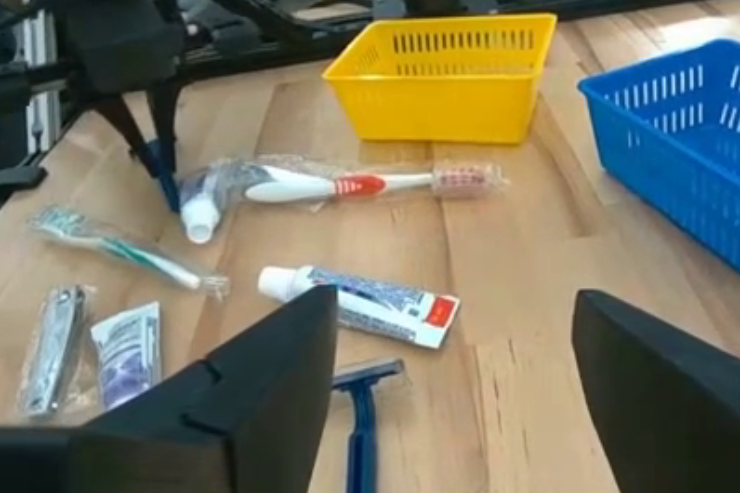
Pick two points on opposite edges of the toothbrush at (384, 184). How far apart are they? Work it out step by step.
Physical size ≈ 15.9 cm
Opposite edges: (251, 184), (495, 184)
Size in pixels = 495 - 251 = 244 px
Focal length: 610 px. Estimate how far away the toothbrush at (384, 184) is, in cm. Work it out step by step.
Depth = focal length × physical size / size in pixels = 610 × 15.9 / 244 = 39.8 cm
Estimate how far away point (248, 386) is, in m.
0.068
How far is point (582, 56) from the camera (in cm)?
53.0
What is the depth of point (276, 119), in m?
0.512
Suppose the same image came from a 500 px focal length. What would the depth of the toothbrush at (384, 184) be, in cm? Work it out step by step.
Depth = focal length × physical size / size in pixels = 500 × 15.9 / 244 = 32.6 cm
